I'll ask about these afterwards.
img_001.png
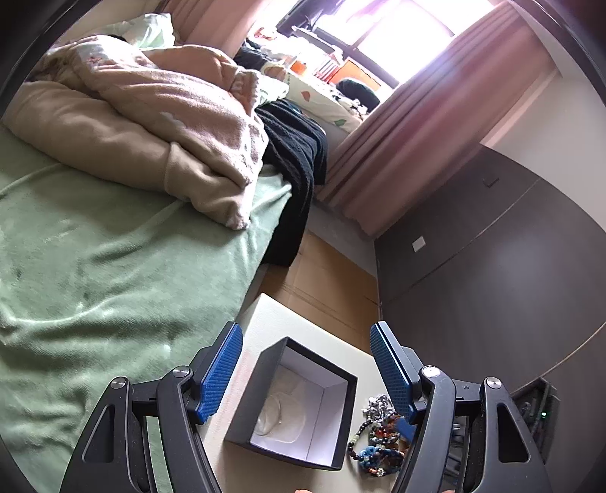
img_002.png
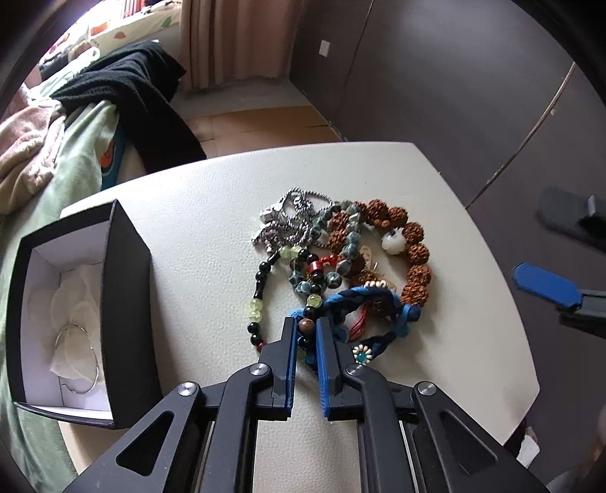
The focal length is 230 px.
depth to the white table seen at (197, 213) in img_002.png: 165 millimetres.
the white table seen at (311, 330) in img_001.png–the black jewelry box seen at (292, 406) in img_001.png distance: 117 millimetres.
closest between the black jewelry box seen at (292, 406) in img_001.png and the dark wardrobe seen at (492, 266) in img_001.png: The black jewelry box.
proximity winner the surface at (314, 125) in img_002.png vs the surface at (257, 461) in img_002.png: The surface at (257, 461) in img_002.png.
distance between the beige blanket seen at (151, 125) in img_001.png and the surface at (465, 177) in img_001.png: 1578 millimetres.
